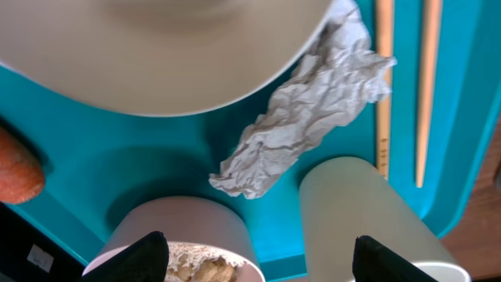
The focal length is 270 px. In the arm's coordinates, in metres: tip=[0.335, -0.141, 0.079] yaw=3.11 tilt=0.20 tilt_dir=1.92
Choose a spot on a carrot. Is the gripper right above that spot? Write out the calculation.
Carrot: at (20, 177)
Where the gripper would land: (253, 169)
Offset right in the picture ≈ -0.127 m
Offset up in the picture ≈ -0.016 m
Picture right, in the arm's axes = (cos(yaw), sin(yaw)) = (cos(3.11), sin(3.11)) = (-1.000, 0.032)
Picture up, in the arm's axes = (-sin(yaw), cos(yaw)) = (-0.032, -1.000)
Move = offset right × picture right + offset up × picture up = -0.127 × (-1.000, 0.032) + (-0.016) × (-0.032, -1.000) = (0.128, 0.012) m
Goal = tip + move = (0.335, -0.141) + (0.128, 0.012) = (0.463, -0.129) m
Length of the move = √(0.128² + 0.012²) = 0.129 m
Lined up (within 0.02 m)? 0.129 ≥ 0.02, so no
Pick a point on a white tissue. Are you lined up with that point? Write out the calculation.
White tissue: at (337, 82)
Where the gripper would land: (253, 169)
Offset right in the picture ≈ 0.038 m
Offset up in the picture ≈ 0.037 m
Picture right, in the arm's axes = (cos(yaw), sin(yaw)) = (cos(3.11), sin(3.11)) = (-1.000, 0.032)
Picture up, in the arm's axes = (-sin(yaw), cos(yaw)) = (-0.032, -1.000)
Move = offset right × picture right + offset up × picture up = 0.038 × (-1.000, 0.032) + 0.037 × (-0.032, -1.000) = (-0.039, -0.036) m
Goal = tip + move = (0.335, -0.141) + (-0.039, -0.036) = (0.296, -0.177) m
Length of the move = √((-0.039)² + (-0.036)²) = 0.053 m
Lined up (within 0.02 m)? 0.053 ≥ 0.02, so no
